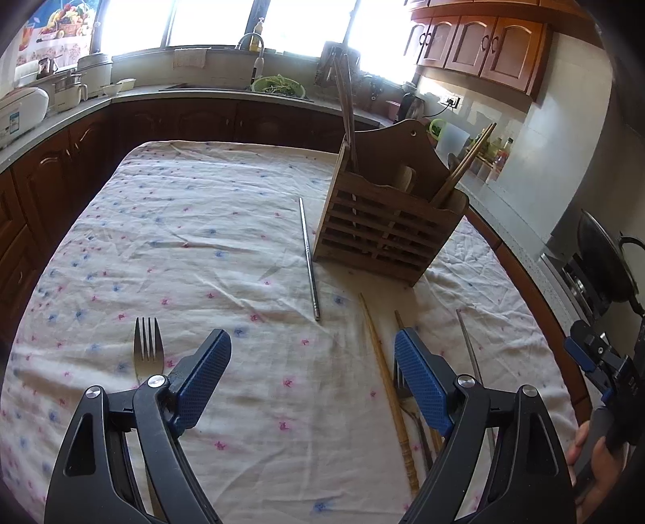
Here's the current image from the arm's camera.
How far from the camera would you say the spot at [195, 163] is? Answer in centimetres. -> 41.1 cm.
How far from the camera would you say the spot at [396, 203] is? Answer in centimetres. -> 23.6 cm.
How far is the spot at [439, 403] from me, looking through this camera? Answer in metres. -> 0.066 m.
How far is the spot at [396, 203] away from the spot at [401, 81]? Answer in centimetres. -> 197.9 cm.
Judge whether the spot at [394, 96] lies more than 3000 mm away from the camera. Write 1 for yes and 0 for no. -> 0
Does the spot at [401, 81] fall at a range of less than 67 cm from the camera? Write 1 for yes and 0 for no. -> 0
